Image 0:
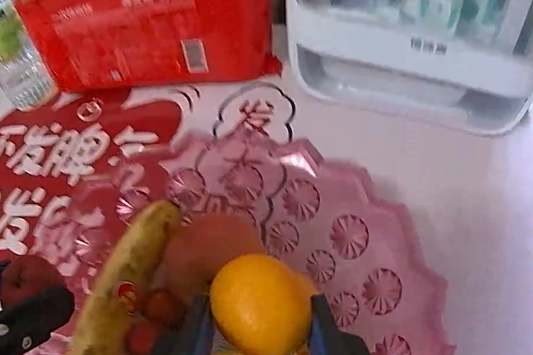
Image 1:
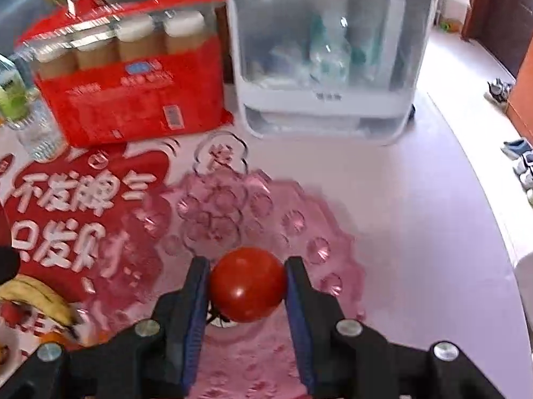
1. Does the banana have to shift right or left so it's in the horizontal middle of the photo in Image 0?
right
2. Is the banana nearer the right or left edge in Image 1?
left
